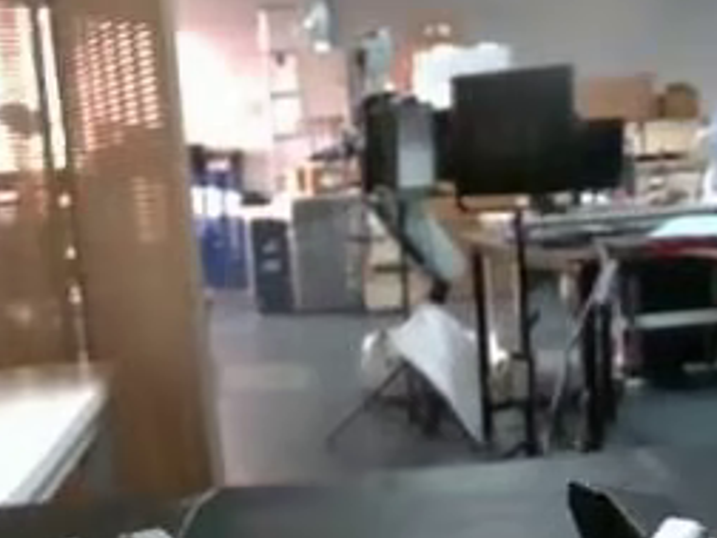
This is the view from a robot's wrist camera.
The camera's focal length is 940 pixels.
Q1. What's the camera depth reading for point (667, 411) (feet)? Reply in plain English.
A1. Estimated at 12.0 ft.

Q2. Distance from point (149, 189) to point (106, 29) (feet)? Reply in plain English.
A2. Around 0.7 ft, point to point.

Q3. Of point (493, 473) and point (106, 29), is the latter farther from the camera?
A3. Yes

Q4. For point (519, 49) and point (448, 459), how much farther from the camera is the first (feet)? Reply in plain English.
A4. My estimate is 12.6 ft.

